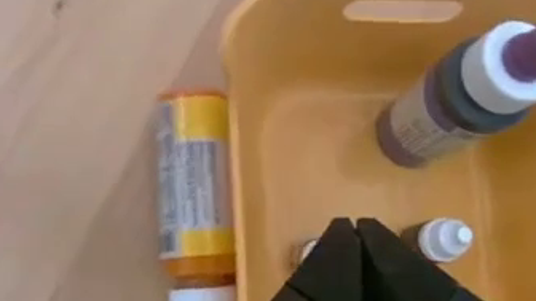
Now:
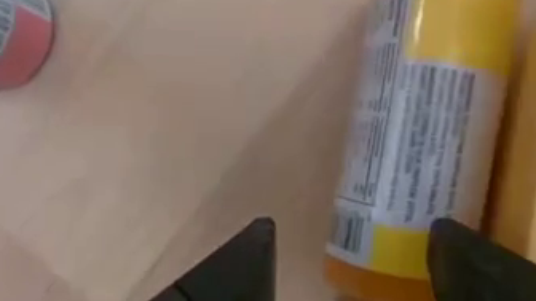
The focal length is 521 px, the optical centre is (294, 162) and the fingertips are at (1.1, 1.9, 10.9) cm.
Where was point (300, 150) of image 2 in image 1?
[132, 209]
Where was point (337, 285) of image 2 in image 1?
[170, 275]
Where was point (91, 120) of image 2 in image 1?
out of view
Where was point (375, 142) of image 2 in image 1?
[170, 187]
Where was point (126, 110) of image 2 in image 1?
[11, 210]
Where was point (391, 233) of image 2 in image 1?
[189, 233]
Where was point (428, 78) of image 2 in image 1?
[190, 148]
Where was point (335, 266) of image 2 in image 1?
[166, 263]
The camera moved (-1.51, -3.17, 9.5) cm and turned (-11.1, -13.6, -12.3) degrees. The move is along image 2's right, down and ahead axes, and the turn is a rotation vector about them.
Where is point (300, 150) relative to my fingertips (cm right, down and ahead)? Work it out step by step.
Same point in image 1: (132, 209)
Lens distortion: small
Without the rotation = (132, 209) rotated by (11.1, 13.6, 12.3) degrees = (264, 87)
Disparity in y = 87 - 150 = -63 px
Pixels from centre = 87 - 162 = -75 px
Depth = (focal length · move down - pixels from centre · move ahead) / disparity = (521 · (-3.17) - (-75) · 9.5) / (-63) = (-1651.57 - (-712.5)) / (-63) = -939.07 / (-63) = 14.9 cm
Right of the camera = (x - centre x) · depth / focal length = (300 - 294) · 14.9 / 521 = 0.2 cm
Down from the camera = (y - centre y) · depth / focal length = (150 - 162) · 14.9 / 521 = -0.3 cm
Offset = (right, down, depth) - fingertips = (0.2, -0.3, 14.9) - (1.1, 1.9, 10.9) = (-0.9, -2.2, 4.0) cm
Between the fingers? no
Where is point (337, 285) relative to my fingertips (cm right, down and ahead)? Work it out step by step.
Same point in image 1: (170, 275)
Lens distortion: small
Without the rotation = (170, 275) rotated by (11.1, 13.6, 12.3) degrees = (287, 156)
Disparity in y = 156 - 285 = -129 px
Pixels from centre = 156 - 162 = -6 px
Depth = (focal length · move down - pixels from centre · move ahead) / disparity = (521 · (-3.17) - (-6) · 9.5) / (-129) = (-1651.57 - (-57)) / (-129) = -1594.57 / (-129) = 12.4 cm
Right of the camera = (x - centre x) · depth / focal length = (337 - 294) · 12.4 / 521 = 1.0 cm
Down from the camera = (y - centre y) · depth / focal length = (285 - 162) · 12.4 / 521 = 2.9 cm
Offset = (right, down, depth) - fingertips = (1.0, 2.9, 12.4) - (1.1, 1.9, 10.9) = (-0.1, 1.0, 1.5) cm
Between the fingers? maybe
